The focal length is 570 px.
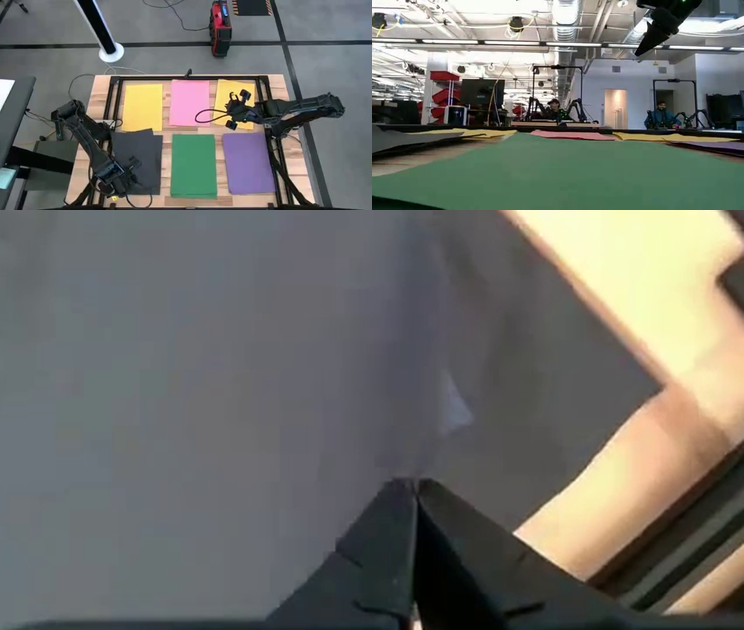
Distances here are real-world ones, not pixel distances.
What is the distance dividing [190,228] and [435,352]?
0.326 ft

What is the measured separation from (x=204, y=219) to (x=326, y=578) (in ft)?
0.545

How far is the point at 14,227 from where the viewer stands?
0.635ft

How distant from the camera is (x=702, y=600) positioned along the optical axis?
252 mm

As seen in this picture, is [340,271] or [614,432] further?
[614,432]

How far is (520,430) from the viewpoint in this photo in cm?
22.9

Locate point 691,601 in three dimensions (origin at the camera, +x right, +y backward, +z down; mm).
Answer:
(141, -251, 80)

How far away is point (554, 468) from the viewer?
0.774 ft

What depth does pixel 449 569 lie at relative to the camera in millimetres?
78

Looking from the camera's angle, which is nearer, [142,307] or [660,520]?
[142,307]

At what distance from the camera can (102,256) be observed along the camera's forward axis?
199 millimetres

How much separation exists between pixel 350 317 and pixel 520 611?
0.536ft

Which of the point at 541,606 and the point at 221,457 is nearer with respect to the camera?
the point at 541,606

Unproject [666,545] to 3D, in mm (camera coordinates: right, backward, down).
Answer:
(123, -237, 52)

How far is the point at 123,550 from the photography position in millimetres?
237

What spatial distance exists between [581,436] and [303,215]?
0.457 ft

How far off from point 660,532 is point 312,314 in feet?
0.563

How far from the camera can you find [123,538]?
0.235 m

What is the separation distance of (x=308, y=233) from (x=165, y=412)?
8.7cm

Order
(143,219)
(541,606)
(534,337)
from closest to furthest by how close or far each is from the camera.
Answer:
(541,606) → (143,219) → (534,337)

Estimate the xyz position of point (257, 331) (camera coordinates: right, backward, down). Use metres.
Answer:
(-0.043, -0.211, -0.033)

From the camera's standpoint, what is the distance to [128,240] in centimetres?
19.8

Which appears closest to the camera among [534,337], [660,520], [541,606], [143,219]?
[541,606]
